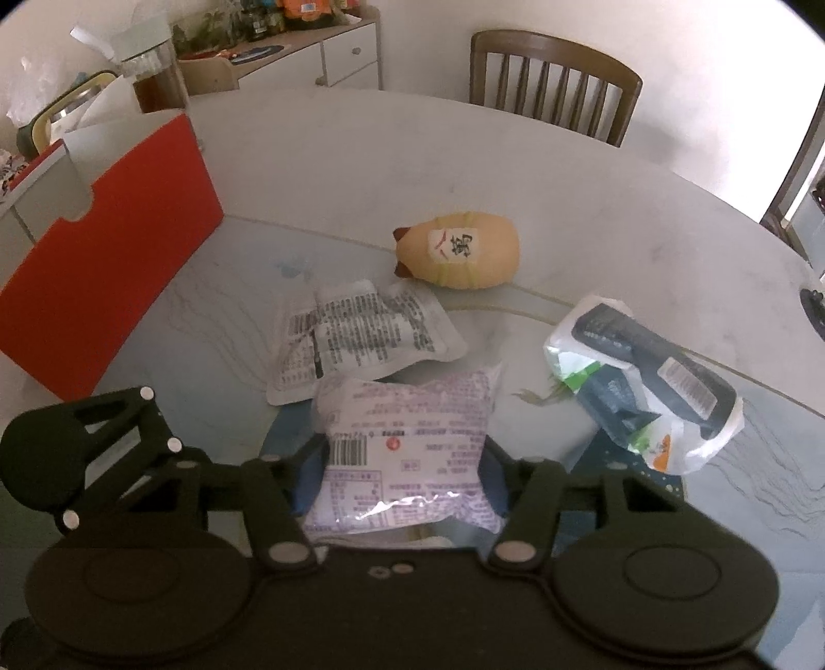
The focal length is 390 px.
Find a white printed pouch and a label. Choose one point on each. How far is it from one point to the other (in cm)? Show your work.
White printed pouch: at (361, 335), depth ≈ 21.0 cm
Label: at (459, 250), depth ≈ 20.9 cm
Offset in the image plane ≈ 7.2 cm
Depth offset = 21.0 − 20.9 = 0.1 cm
Distance = √(offset in the image plane² + depth offset²) = √(7.2² + 0.1²) = 7.2 cm
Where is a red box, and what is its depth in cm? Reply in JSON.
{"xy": [103, 268], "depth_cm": 19.4}
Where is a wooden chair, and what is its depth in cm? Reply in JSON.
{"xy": [563, 53], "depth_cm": 68.2}
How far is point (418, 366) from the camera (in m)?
0.217
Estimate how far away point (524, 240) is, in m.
0.273
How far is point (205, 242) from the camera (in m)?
0.281
